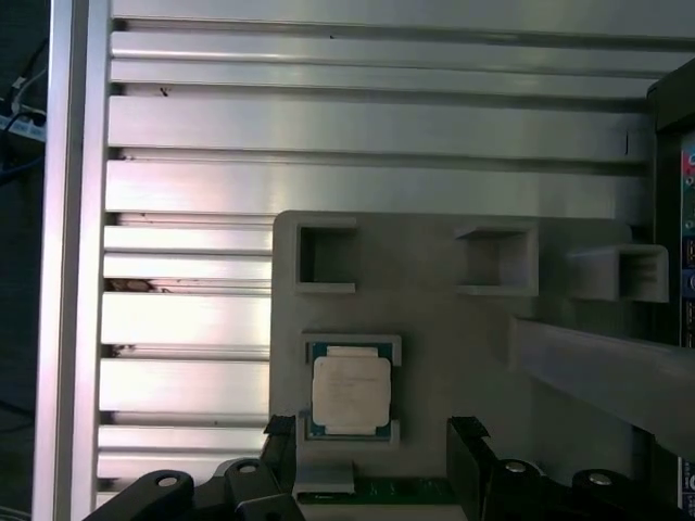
> From the camera's point of view, which is nearer: the spot at pixel 462,459 or the fixture block @ 456,338?
the spot at pixel 462,459
> From the camera's point of view, which is nearer: the cpu @ 350,396 or the spot at pixel 592,341?
the spot at pixel 592,341
> From where this photo was taken, how far away is the spot at pixel 358,392?
237 mm
> How far away from the viewer does the spot at pixel 389,467 sit?
251 mm
> So how far is the spot at pixel 358,392 from the cpu @ 350,396?
5 mm
> Say the depth of the spot at pixel 138,170.
257 mm
> Estimate how far from the lens the spot at pixel 336,319 is.
252 mm
> depth from camera for the spot at pixel 487,243
254 mm
